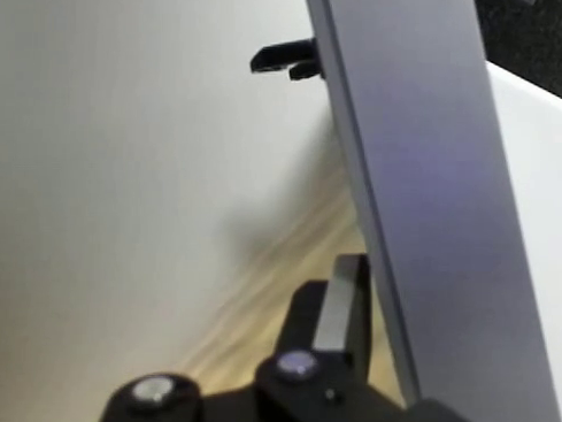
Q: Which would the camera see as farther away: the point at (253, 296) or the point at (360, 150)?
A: Measured from the camera, the farther of the point at (253, 296) and the point at (360, 150) is the point at (253, 296).
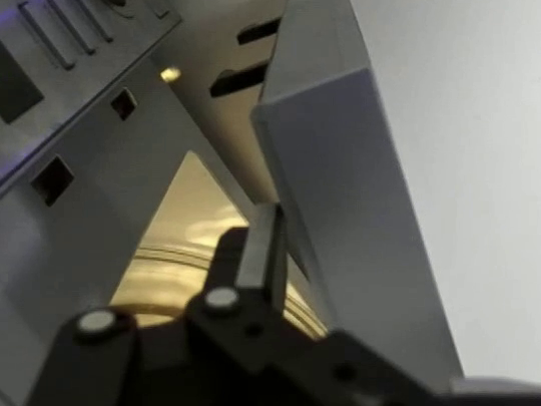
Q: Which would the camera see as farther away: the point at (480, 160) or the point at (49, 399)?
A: Measured from the camera, the farther of the point at (480, 160) and the point at (49, 399) is the point at (480, 160).
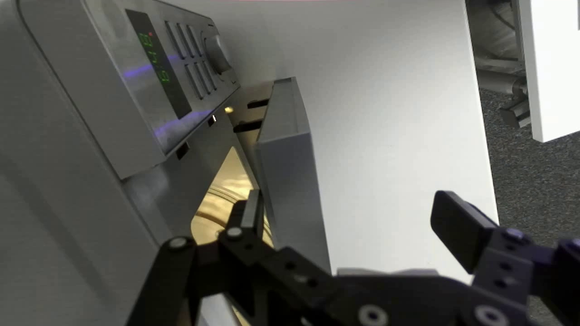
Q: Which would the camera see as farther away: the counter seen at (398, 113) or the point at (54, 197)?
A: Measured from the camera, the farther of the counter seen at (398, 113) and the point at (54, 197) is the counter seen at (398, 113).
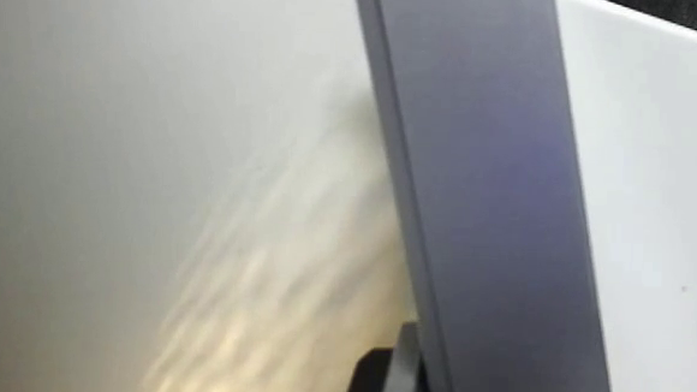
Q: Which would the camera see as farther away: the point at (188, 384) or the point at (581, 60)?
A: Measured from the camera, the farther of the point at (188, 384) and the point at (581, 60) is the point at (188, 384).
